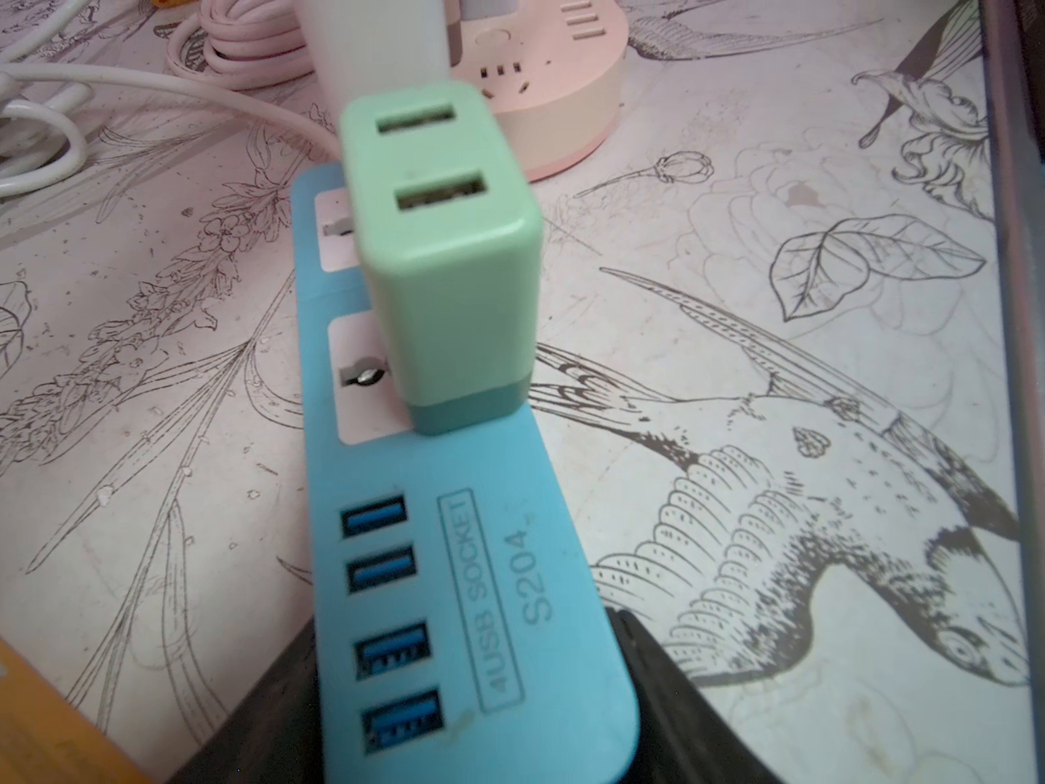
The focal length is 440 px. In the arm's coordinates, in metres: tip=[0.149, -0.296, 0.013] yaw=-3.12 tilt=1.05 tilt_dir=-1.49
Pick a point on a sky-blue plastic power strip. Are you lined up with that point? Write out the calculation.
Sky-blue plastic power strip: pixel (512, 703)
Where the gripper would land if lowered vertically: (480, 635)
Error right in the picture ≈ 0.008 m
Error up in the picture ≈ -0.012 m
Picture right, in the arm's axes = (cos(yaw), sin(yaw)) = (cos(-3.12), sin(-3.12)) = (-1.000, -0.022)
Picture up, in the arm's axes = (-sin(yaw), cos(yaw)) = (0.022, -1.000)
Move = error right × picture right + error up × picture up = 0.008 × (-1.000, -0.022) + (-0.012) × (0.022, -1.000) = (-0.008, 0.012) m
New position = tip + move = (0.149, -0.296) + (-0.008, 0.012) = (0.141, -0.284) m
Distance to move = √((-0.008)² + 0.012²) = 0.014 m
Lined up (within 0.02 m)? 0.014 < 0.02, so yes
